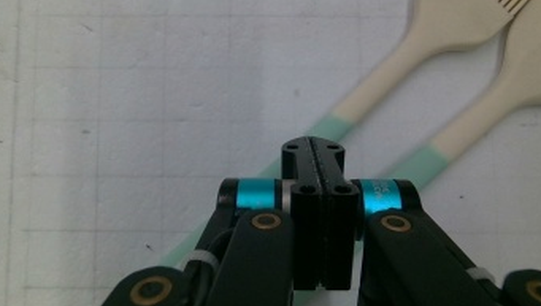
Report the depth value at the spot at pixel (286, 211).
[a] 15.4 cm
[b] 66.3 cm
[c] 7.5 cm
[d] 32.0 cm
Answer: [c]
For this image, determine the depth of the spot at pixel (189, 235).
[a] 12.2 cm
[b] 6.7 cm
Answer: [a]
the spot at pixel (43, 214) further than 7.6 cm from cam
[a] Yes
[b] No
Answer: [a]
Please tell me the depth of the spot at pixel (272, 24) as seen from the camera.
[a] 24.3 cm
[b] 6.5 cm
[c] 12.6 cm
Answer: [c]
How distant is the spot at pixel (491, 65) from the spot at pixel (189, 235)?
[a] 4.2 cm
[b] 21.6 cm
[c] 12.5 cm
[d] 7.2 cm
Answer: [c]
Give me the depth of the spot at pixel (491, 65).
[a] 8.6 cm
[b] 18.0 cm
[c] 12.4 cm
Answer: [c]
